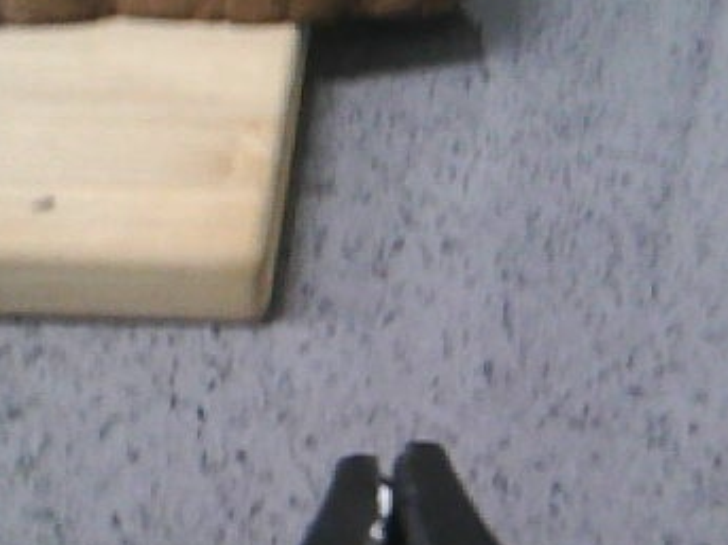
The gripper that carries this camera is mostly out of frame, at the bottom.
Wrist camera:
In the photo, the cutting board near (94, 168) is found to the left of the gripper.
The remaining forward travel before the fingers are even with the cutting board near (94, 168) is 9.7 centimetres.
